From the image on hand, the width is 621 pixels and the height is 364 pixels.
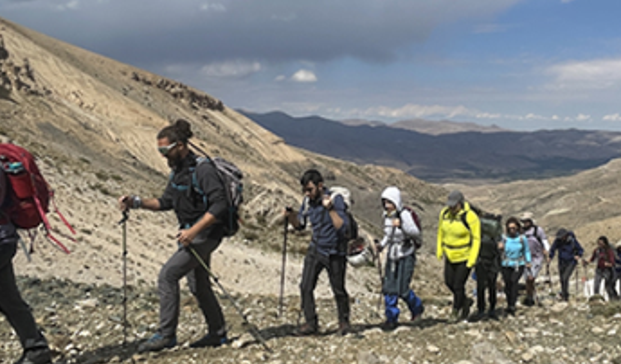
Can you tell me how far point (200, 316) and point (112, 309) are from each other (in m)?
1.57

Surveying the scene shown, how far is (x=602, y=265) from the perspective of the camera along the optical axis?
13.8m

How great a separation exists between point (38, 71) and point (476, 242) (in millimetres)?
67651

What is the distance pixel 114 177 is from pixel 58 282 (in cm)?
2061

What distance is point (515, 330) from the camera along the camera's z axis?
8442mm

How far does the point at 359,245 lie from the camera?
8.14 m

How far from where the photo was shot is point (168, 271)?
661 cm

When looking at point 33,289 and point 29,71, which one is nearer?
point 33,289

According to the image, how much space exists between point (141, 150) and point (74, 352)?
51.0 meters

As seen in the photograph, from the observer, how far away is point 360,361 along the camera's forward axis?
258 inches

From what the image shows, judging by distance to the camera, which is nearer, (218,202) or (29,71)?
(218,202)

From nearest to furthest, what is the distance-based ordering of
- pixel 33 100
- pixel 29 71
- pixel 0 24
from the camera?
1. pixel 33 100
2. pixel 29 71
3. pixel 0 24

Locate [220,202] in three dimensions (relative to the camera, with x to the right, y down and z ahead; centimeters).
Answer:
(-100, 24, 637)

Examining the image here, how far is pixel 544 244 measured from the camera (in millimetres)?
12646

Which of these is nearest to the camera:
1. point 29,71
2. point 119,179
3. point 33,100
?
point 119,179

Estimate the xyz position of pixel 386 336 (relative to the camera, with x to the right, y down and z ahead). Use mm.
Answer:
(1108, 2228, 7923)

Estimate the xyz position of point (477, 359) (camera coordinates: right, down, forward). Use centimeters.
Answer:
(208, 219, 669)

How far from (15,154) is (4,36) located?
7426cm

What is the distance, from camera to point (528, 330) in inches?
333

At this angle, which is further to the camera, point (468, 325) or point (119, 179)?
point (119, 179)

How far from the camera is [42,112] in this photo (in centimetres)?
4785

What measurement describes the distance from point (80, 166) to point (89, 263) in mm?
15828

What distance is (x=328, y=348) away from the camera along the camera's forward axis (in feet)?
23.5
